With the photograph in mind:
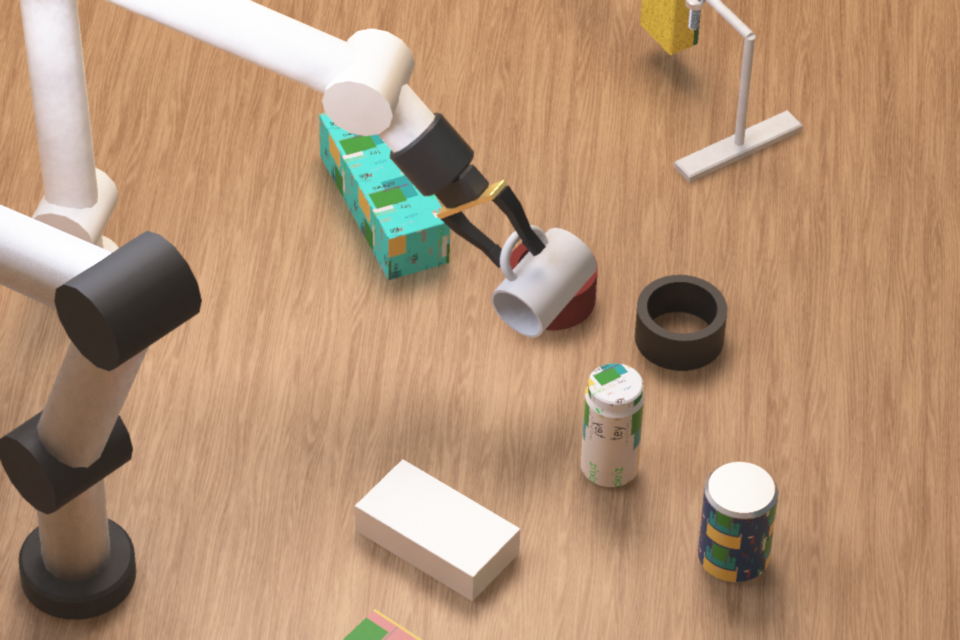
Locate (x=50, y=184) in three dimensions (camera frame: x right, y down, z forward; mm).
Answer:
(-452, -143, 3618)

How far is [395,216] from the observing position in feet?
12.289

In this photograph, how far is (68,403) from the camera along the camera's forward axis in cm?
318.6

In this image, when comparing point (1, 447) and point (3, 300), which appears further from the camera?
point (3, 300)

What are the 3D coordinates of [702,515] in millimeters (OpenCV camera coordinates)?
(224, 197, 3460)

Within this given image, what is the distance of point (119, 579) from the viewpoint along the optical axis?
3434 mm

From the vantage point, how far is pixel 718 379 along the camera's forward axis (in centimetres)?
368.1

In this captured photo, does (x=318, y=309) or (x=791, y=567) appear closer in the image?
(x=791, y=567)

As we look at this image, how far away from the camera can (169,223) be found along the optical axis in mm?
3824

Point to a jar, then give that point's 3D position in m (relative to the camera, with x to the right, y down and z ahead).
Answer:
(612, 425), at (0.135, 0.107, 3.496)

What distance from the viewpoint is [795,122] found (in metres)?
3.937

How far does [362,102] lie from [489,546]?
465 mm

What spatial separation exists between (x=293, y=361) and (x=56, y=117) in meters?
0.376

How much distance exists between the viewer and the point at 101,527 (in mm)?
3399

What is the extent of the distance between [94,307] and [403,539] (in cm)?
59.2

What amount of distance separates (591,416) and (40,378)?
1.983ft

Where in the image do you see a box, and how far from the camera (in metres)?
[437,529], 3.479 metres

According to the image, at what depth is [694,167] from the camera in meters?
3.884

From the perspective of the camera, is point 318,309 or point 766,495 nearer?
point 766,495
